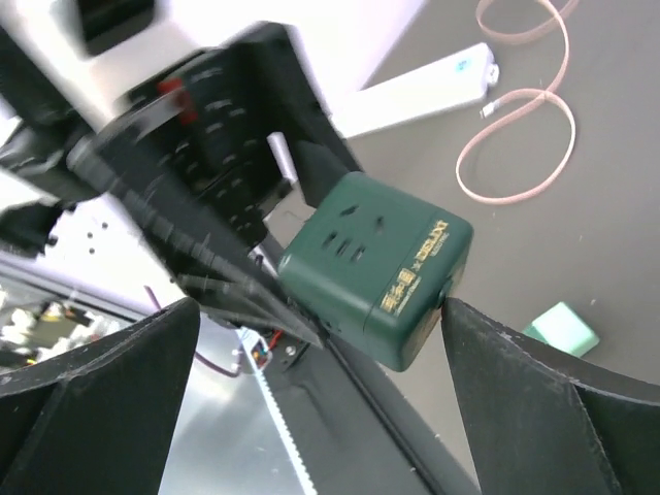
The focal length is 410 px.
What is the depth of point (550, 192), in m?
0.43
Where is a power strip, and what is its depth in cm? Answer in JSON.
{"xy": [457, 81], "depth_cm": 57.4}
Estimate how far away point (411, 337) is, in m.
0.14
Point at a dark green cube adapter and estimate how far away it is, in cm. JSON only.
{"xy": [374, 262], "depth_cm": 14.5}
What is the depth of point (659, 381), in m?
0.30
